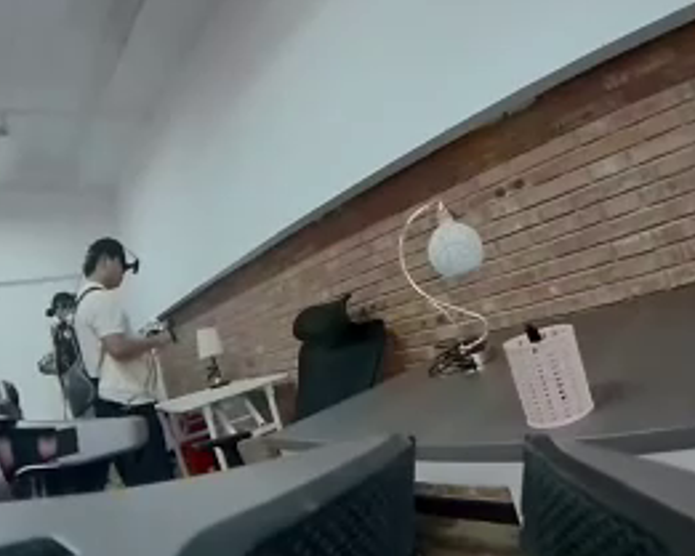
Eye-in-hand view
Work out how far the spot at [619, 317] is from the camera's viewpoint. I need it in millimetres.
773 mm

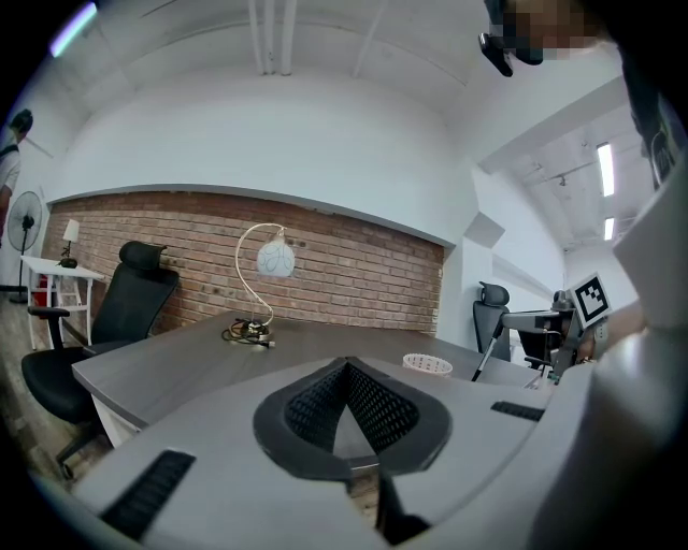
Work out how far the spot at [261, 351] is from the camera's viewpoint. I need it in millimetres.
408 mm

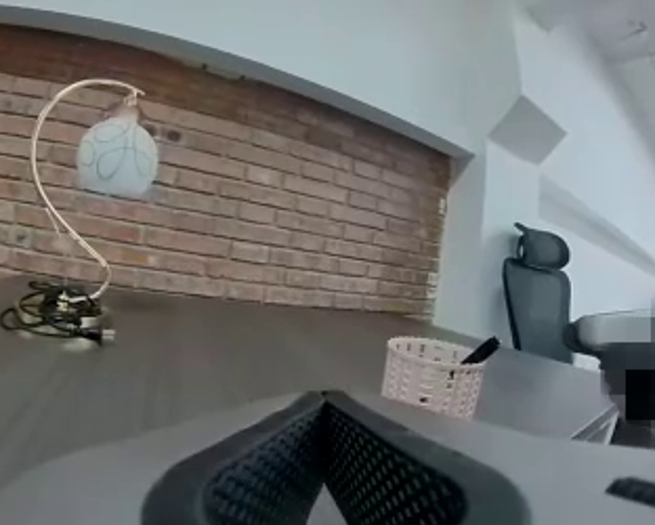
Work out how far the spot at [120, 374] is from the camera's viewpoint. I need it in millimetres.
326 mm

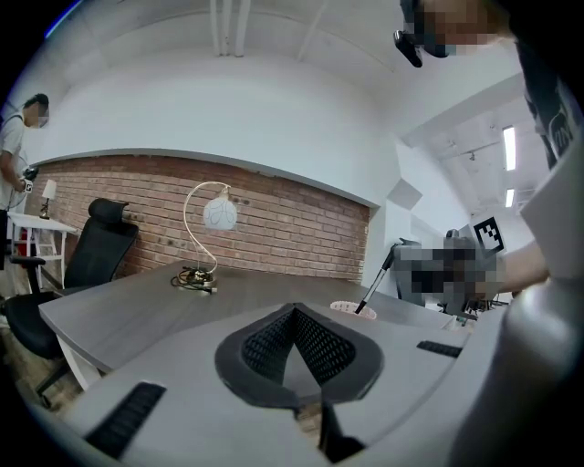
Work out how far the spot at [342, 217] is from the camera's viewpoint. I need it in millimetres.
1123 mm

